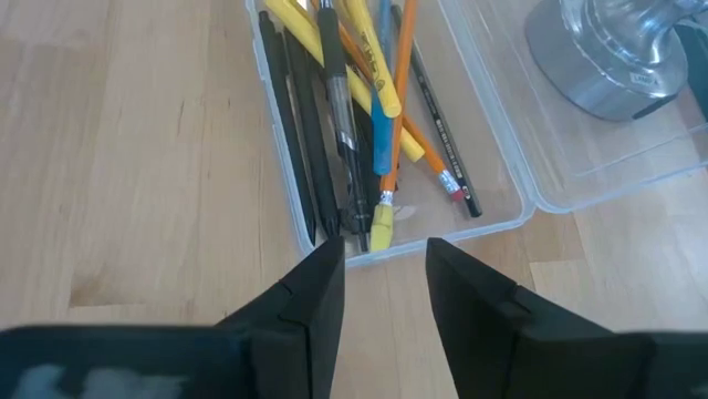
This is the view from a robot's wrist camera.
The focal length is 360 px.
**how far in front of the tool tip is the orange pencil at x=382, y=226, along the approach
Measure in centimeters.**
It's 7.3 centimeters.

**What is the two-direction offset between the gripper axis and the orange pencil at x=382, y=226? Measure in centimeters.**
Move the gripper 0.3 centimeters right and 2.2 centimeters down.

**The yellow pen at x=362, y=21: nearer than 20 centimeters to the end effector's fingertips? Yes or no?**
yes

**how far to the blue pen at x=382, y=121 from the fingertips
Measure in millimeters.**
The gap is 102 millimeters.

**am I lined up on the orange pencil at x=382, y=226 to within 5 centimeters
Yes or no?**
yes

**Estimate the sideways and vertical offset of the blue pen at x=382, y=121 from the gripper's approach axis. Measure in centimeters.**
To line the gripper up with the blue pen at x=382, y=121 in its own frame, it should move 0.3 centimeters right and 2.7 centimeters up.

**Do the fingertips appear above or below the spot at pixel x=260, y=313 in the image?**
The fingertips appear above the spot at pixel x=260, y=313 in the image.

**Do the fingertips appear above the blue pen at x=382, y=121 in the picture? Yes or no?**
No.

